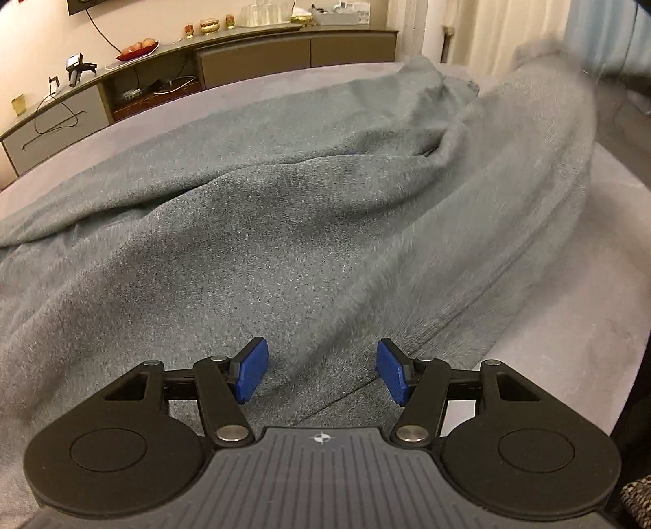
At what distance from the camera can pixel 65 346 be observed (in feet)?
0.42

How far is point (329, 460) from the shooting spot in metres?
0.06

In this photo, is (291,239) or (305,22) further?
(305,22)

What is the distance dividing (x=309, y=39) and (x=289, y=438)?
70.28 inches

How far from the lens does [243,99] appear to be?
40.0cm

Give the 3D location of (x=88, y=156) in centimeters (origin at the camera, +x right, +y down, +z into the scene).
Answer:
(-34.0, -17.1, 32.1)

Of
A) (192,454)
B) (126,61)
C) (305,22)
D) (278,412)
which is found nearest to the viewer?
(192,454)

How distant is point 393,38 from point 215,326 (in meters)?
2.07

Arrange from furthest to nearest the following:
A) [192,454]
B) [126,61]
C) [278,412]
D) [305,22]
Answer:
[305,22] → [126,61] → [278,412] → [192,454]

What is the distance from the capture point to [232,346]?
0.503ft

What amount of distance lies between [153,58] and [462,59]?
2.00 metres

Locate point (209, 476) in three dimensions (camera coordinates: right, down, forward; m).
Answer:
(-0.024, 0.042, 0.050)

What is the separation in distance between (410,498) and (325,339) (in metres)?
0.11

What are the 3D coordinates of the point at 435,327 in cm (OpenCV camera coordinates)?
(6.3, 3.0, 16.0)

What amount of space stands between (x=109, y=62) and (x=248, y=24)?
828mm

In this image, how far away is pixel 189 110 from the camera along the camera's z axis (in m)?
0.38

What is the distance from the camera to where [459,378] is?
8.6 cm

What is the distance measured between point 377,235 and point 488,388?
0.14m

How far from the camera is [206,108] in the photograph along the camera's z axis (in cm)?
38.4

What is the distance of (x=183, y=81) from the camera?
1.25m

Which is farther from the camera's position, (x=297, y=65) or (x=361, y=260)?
(x=297, y=65)

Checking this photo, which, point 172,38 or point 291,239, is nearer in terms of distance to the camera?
point 291,239

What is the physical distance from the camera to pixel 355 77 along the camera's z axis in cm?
48.5
